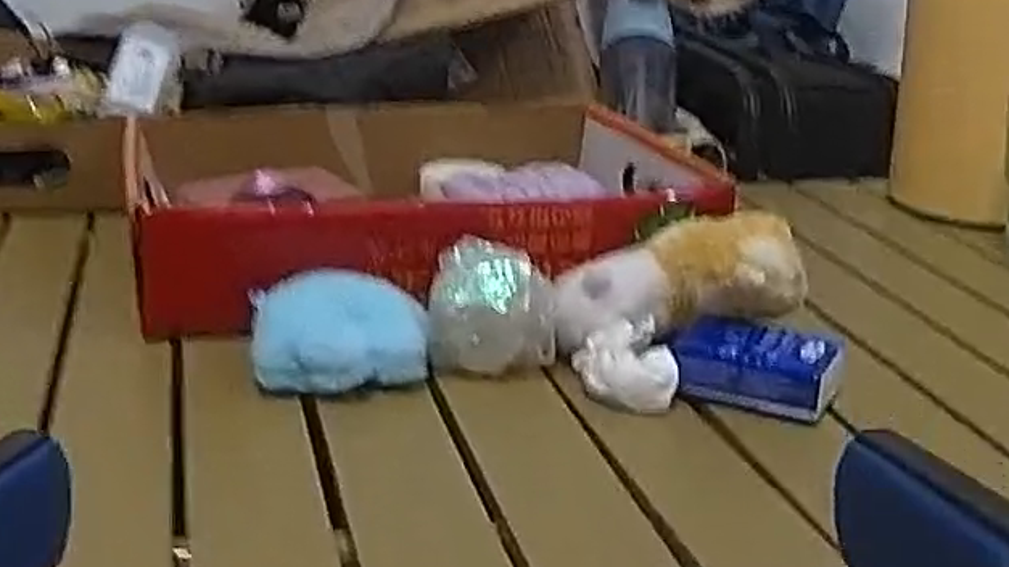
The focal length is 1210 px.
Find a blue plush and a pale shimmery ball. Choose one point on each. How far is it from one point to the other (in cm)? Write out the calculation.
Blue plush: at (338, 337), depth ≈ 53.1 cm
Pale shimmery ball: at (491, 305), depth ≈ 54.9 cm
Gap in the image plane ≈ 7.0 cm
Depth gap = 54.9 − 53.1 = 1.8 cm
Total distance = √(gap in the image plane² + depth gap²) = √(7.0² + 1.8²) = 7.2 cm
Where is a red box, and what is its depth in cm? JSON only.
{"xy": [415, 256], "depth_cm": 61.1}
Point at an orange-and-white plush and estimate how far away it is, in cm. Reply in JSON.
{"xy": [689, 273], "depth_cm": 57.7}
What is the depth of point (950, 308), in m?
0.665
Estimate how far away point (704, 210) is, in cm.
64.9
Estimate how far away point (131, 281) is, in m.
0.674
